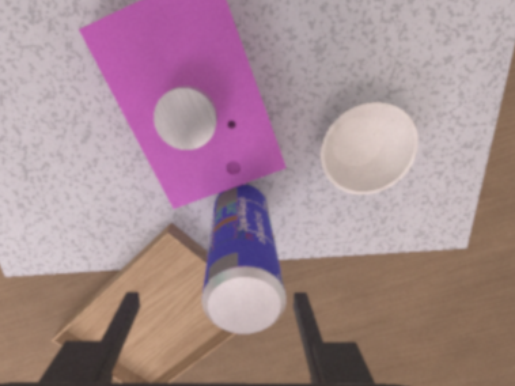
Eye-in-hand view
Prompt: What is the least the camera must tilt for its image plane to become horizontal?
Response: 25°.

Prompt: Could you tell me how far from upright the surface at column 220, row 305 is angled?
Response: 90°.

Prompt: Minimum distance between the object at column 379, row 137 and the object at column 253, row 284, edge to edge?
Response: 6 centimetres.

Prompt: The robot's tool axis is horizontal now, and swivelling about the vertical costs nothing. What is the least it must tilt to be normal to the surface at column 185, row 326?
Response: 90°.

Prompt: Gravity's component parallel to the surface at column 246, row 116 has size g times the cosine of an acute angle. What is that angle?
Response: 90°.

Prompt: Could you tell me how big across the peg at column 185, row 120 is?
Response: 5 centimetres.

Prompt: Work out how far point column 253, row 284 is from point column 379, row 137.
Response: 18 centimetres.

